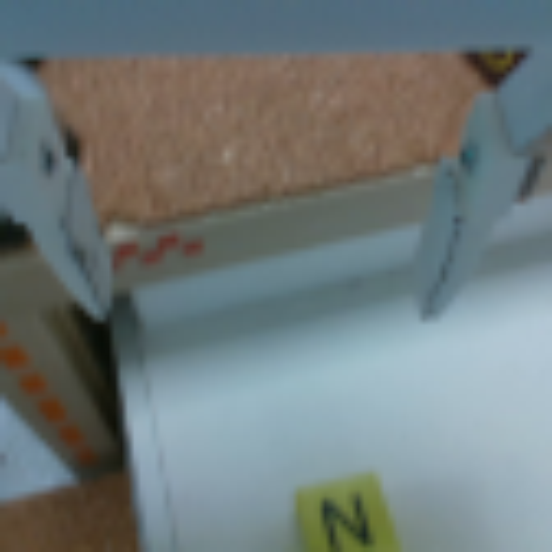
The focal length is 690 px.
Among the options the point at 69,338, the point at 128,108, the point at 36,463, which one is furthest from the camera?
the point at 36,463

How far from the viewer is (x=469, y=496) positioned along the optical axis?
30.3 centimetres

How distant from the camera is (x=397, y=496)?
11.93 inches

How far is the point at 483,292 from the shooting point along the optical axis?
14.08 inches

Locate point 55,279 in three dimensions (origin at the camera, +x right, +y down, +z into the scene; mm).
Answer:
(-84, 1, 257)

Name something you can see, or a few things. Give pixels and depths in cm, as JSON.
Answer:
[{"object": "yellow block", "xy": [338, 515], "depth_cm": 26.7}, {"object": "open drawer", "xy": [266, 377], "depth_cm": 33.1}]

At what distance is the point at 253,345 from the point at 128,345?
6.1cm

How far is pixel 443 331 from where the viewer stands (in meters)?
0.346

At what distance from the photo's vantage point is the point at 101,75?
0.894ft

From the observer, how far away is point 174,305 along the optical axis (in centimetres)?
33.6

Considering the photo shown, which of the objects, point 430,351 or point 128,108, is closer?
point 128,108

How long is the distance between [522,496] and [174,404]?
0.526 ft

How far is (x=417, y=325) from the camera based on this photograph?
13.68 inches

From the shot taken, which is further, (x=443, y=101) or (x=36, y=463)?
(x=36, y=463)

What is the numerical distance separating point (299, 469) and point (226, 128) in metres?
0.153

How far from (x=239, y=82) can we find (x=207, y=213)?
0.193 feet

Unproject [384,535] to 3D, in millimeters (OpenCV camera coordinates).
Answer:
(38, 98, 262)

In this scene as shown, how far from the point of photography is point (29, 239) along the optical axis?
244 mm
